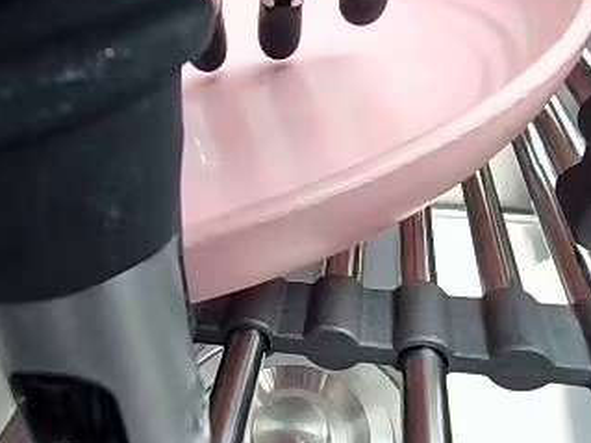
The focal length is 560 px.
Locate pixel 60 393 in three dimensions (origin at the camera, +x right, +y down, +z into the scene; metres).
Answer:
(-0.025, 0.019, 0.059)

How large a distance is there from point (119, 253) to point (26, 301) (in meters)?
0.010

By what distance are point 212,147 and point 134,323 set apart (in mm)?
123

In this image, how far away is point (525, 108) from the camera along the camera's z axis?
3.69 inches

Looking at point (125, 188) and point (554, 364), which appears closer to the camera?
point (125, 188)

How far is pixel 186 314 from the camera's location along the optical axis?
68mm

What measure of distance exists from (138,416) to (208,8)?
0.046 metres

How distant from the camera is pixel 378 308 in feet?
0.434

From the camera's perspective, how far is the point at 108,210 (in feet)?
0.170

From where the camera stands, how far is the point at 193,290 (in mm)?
77

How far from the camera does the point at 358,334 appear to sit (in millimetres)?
124

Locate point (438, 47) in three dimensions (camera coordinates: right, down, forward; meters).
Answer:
(0.046, -0.057, 0.187)

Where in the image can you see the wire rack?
(471, 329)

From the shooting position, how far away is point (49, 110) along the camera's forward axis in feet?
0.145

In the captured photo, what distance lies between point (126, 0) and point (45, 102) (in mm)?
12

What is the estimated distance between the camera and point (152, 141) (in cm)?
5.3

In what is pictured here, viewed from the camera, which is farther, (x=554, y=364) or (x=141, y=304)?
(x=554, y=364)
